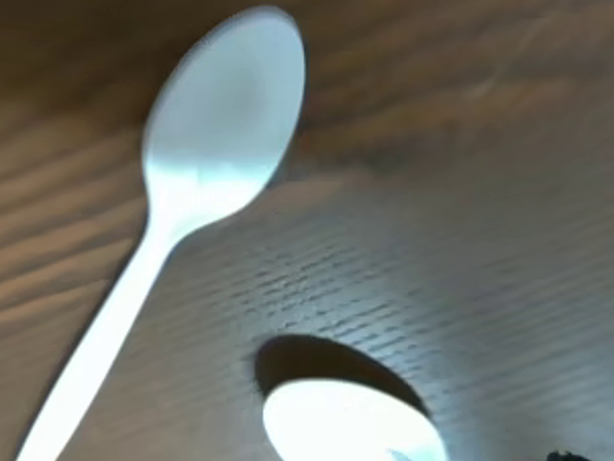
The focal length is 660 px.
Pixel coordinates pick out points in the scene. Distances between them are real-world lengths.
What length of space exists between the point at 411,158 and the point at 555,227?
0.046 metres

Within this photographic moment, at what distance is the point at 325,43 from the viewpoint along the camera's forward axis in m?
0.186

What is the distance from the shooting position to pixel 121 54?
0.182 metres

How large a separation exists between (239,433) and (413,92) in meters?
0.114

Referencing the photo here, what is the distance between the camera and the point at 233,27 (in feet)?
0.597

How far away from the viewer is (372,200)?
0.195 meters

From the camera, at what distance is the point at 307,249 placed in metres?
0.196

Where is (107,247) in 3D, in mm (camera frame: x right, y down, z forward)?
(-60, 5, 192)

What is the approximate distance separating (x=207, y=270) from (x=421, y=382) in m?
0.074

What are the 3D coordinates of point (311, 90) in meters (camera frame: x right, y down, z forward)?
(0.000, -0.039, 0.188)

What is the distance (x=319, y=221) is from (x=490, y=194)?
0.160 ft

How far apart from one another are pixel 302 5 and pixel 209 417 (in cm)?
12.5

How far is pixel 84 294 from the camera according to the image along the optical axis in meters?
0.194

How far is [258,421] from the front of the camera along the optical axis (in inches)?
8.07

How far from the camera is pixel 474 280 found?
201 millimetres

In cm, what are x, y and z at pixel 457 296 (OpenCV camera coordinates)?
(4.3, 2.0, 20.2)

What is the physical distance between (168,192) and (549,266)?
0.112 metres

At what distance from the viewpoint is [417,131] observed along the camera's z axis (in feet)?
0.630
